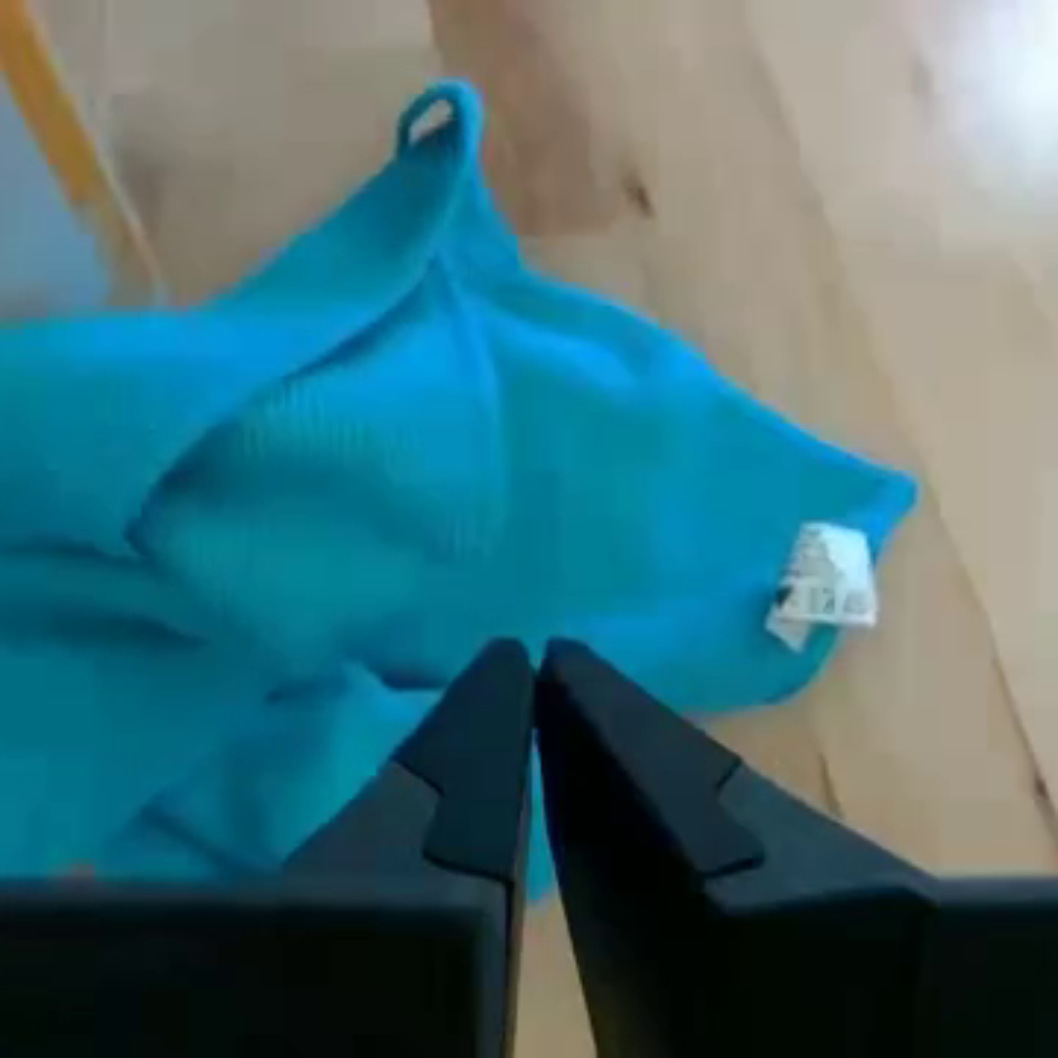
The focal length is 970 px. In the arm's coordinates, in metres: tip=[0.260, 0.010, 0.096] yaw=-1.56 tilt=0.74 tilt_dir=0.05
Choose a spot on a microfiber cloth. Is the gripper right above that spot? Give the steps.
Microfiber cloth: pixel (218, 509)
Where the gripper would land: (528, 797)
Error right in the picture ≈ -0.060 m
Error up in the picture ≈ 0.050 m
Picture right, in the arm's axes = (cos(yaw), sin(yaw)) = (cos(-1.56), sin(-1.56)) = (0.011, -1.000)
Picture up, in the arm's axes = (-sin(yaw), cos(yaw)) = (1.000, 0.011)
Move = error right × picture right + error up × picture up = -0.060 × (0.011, -1.000) + 0.050 × (1.000, 0.011) = (0.049, 0.061) m
Target = tip + move = (0.260, 0.010) + (0.049, 0.061) = (0.309, 0.071) m
Length of the move = √(0.049² + 0.061²) = 0.078 m
Lined up (within 0.02 m)? 0.078 ≥ 0.02, so no
